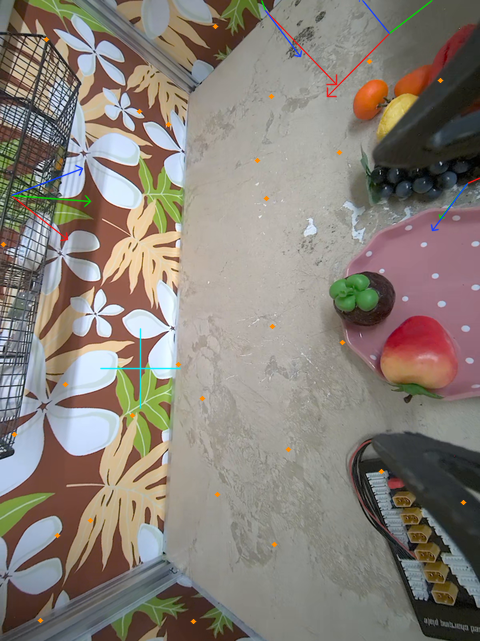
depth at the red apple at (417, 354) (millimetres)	250
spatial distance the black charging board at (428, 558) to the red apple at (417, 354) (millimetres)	187
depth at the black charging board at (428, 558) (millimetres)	265
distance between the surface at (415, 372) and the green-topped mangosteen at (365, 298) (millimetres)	81
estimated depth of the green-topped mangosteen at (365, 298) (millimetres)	279
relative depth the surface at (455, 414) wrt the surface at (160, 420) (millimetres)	-331
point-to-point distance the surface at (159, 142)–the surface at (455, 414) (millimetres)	798
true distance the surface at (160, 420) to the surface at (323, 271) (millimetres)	456
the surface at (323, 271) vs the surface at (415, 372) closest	surface at (415, 372)
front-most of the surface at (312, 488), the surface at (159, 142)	surface at (312, 488)
